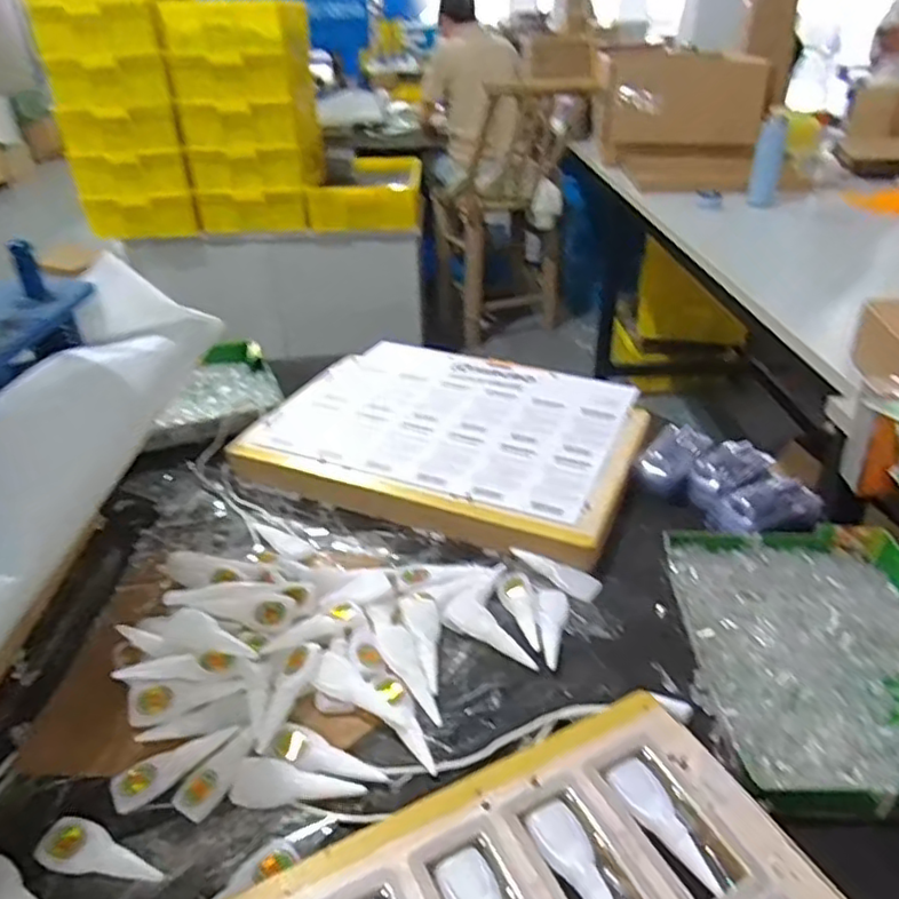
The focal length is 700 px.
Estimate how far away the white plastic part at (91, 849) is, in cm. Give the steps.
Edge pixels: (34, 858), (157, 869)
Actual size ≈ 7.7 cm
Size in pixels = sqrt((157 - 34)^2 + (869 - 858)^2) = 123 px
Depth = focal length * actual size / size in pixels = 700 * 7.7 / 123 = 43.8 cm
